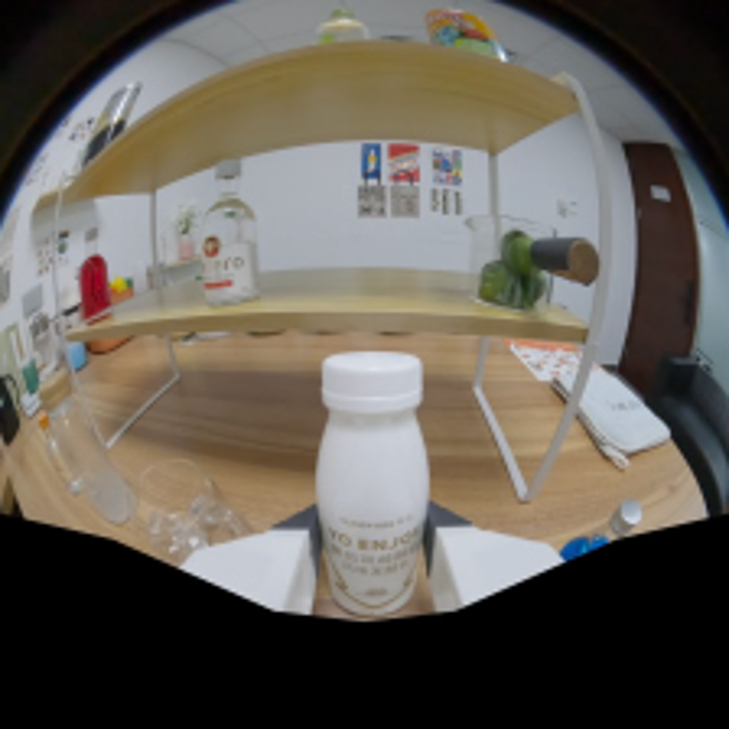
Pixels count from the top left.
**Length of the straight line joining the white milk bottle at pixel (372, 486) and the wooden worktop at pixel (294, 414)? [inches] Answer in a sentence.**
In the real scene, the white milk bottle at pixel (372, 486) and the wooden worktop at pixel (294, 414) are separated by 10.2 inches, point to point.

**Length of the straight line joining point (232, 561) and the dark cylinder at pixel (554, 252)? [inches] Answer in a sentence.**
In the real scene, point (232, 561) and the dark cylinder at pixel (554, 252) are separated by 6.7 inches, point to point.

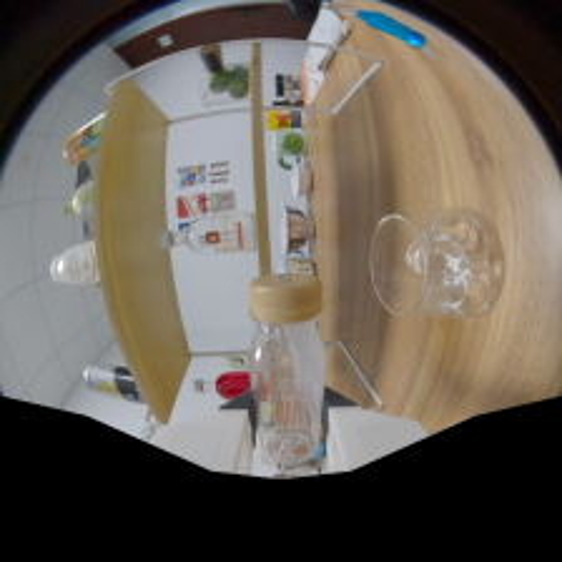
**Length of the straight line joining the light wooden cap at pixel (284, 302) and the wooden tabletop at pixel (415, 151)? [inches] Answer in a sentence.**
In the real scene, the light wooden cap at pixel (284, 302) and the wooden tabletop at pixel (415, 151) are separated by 8.2 inches, point to point.

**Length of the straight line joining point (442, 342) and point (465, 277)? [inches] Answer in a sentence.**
In the real scene, point (442, 342) and point (465, 277) are separated by 3.7 inches, point to point.

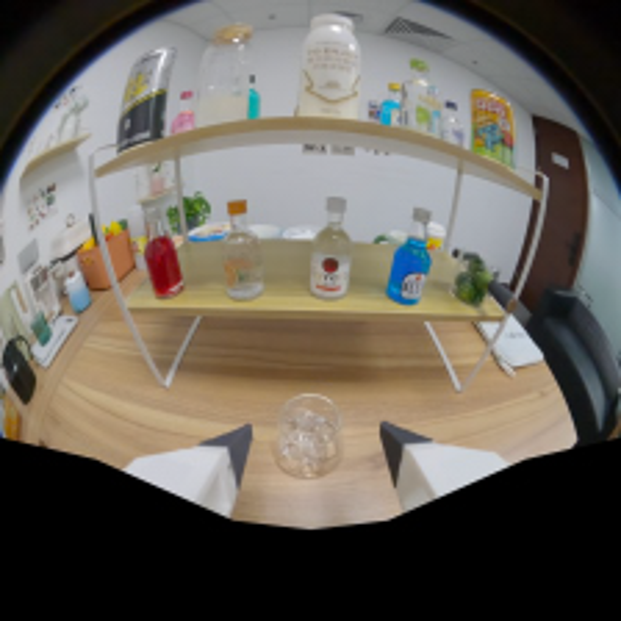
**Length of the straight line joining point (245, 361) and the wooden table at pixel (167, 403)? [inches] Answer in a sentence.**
In the real scene, point (245, 361) and the wooden table at pixel (167, 403) are separated by 5.8 inches, point to point.

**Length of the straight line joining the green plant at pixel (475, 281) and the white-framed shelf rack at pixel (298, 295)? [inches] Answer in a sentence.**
In the real scene, the green plant at pixel (475, 281) and the white-framed shelf rack at pixel (298, 295) are separated by 8.0 inches, point to point.

